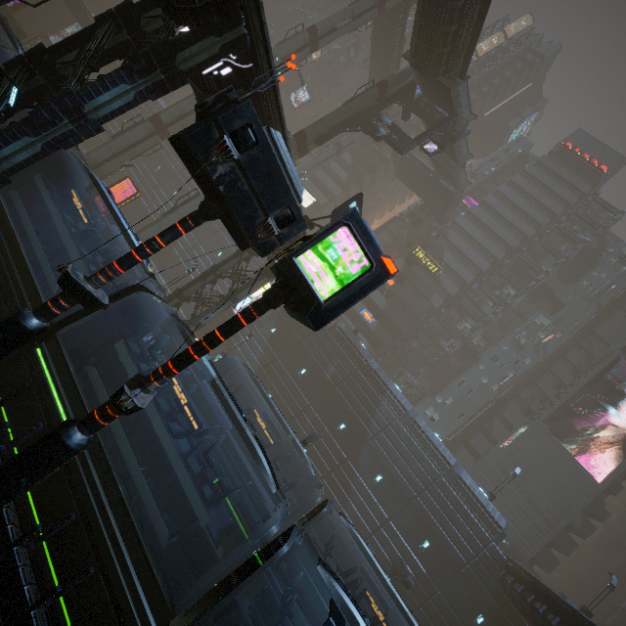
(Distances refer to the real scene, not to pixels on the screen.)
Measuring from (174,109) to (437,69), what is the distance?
75.5ft

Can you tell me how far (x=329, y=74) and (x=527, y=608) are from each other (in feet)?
284

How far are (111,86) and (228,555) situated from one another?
13.7 metres

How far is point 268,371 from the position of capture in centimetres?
3281

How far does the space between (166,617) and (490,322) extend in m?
48.2

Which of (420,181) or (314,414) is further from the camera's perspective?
(420,181)

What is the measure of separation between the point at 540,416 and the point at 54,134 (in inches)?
1989

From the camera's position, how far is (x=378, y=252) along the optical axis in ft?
14.8

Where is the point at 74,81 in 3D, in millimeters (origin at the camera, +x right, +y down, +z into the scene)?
(-6652, -6461, 8742)

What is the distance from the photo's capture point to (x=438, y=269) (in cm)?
4512

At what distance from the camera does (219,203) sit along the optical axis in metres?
6.18

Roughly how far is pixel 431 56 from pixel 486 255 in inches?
1192

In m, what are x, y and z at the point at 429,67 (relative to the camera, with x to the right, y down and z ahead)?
(8.74, -18.32, 23.41)

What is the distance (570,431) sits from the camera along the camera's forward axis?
54.8 metres

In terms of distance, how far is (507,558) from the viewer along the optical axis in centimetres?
2634

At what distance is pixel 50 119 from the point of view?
8.58 metres

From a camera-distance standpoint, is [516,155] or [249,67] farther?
[516,155]

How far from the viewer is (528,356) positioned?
4300 centimetres

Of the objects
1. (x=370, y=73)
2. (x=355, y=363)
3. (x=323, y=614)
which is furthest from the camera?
(x=370, y=73)

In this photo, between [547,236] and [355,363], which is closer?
[355,363]

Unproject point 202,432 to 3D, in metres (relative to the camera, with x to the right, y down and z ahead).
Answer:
(-3.38, 3.68, 9.62)

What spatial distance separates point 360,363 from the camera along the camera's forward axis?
3266 centimetres

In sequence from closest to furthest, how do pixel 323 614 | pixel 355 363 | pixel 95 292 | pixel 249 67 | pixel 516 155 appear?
pixel 95 292 < pixel 249 67 < pixel 323 614 < pixel 355 363 < pixel 516 155
